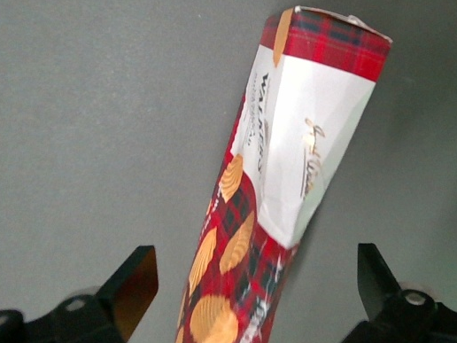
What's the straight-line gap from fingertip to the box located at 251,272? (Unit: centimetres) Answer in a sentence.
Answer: The Euclidean distance from the gripper fingertips to the box located at 251,272 is 2.0 cm.
